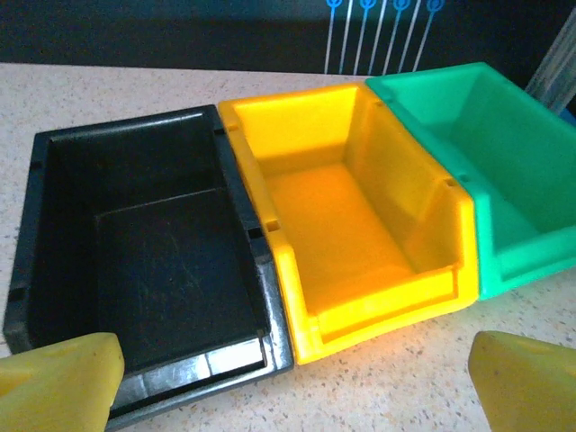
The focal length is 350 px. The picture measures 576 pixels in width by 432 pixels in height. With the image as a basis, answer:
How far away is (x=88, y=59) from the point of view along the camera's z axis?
434mm

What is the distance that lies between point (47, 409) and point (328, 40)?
435mm

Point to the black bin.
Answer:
[199,379]

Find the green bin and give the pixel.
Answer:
(522,261)

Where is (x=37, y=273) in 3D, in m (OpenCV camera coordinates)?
(-0.123, 0.026, 0.170)

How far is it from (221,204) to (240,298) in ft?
0.289

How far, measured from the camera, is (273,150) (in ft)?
0.972

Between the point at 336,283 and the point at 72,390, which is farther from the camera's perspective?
the point at 336,283

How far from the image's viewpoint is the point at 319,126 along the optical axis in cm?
29.2

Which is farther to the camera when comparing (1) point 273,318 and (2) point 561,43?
(2) point 561,43

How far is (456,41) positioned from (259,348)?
419mm

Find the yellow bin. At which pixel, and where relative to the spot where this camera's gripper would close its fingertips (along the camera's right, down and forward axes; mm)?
(387,310), offset (55, 18, 110)

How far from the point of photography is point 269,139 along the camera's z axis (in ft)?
0.939

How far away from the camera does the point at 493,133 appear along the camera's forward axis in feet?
1.016

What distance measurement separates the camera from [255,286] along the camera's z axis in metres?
0.194

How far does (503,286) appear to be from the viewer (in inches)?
8.68

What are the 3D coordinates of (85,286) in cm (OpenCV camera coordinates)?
(-13.0, 4.3, 22.2)

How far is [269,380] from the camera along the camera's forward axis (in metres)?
0.212

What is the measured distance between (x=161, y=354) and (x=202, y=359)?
5.5 cm

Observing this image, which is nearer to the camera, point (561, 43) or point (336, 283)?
point (336, 283)
